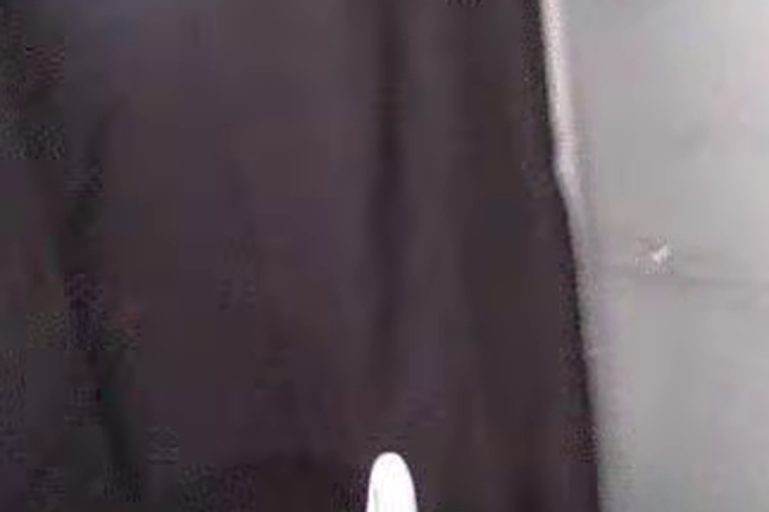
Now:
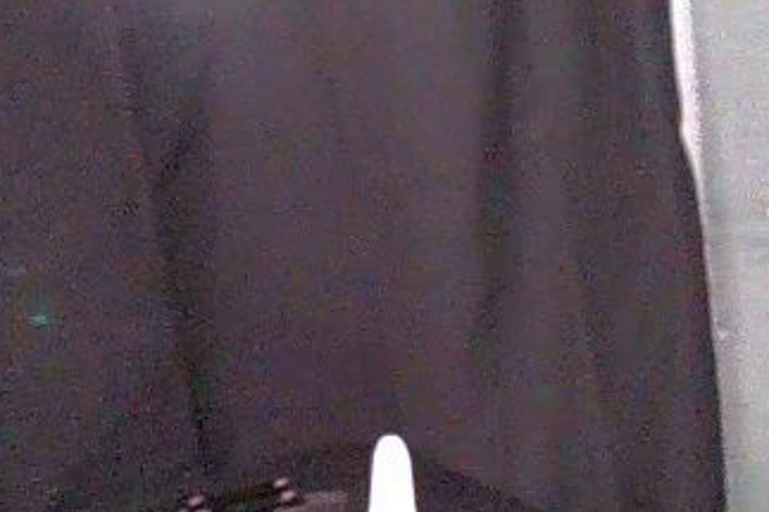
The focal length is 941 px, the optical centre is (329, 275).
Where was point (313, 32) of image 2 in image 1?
[205, 89]
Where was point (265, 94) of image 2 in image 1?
[162, 150]
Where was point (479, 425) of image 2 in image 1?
[379, 439]
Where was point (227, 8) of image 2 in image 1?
[120, 72]
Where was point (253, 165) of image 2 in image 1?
[154, 218]
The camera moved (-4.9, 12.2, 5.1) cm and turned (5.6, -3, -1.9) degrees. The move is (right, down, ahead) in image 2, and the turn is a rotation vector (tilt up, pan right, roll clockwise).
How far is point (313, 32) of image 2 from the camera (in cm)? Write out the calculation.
Same point in image 1: (205, 89)
Lens distortion: small
With the camera's turn undone = (205, 89) rotated by (-5.6, 3, 1.9) degrees = (261, 181)
Parallax in y = 181 − 32 = 149 px
Pixels from centre = 181 − 275 = -94 px
Depth = (focal length × move down − pixels from centre × move ahead) ÷ parallax = (941 × 12.2 − (-94) × 5.1) ÷ 149 = (11480.2 − (-479.4)) ÷ 149 = 11959.6 ÷ 149 = 80.3 cm
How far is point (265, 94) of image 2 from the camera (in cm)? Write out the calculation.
Same point in image 1: (162, 150)
Lens distortion: small
With the camera's turn undone = (162, 150) rotated by (-5.6, 3, 1.9) degrees = (216, 239)
Parallax in y = 239 − 94 = 145 px
Pixels from centre = 239 − 275 = -36 px
Depth = (focal length × move down − pixels from centre × move ahead) ÷ parallax = (941 × 12.2 − (-36) × 5.1) ÷ 145 = (11480.2 − (-183.6)) ÷ 145 = 11663.8 ÷ 145 = 80.4 cm
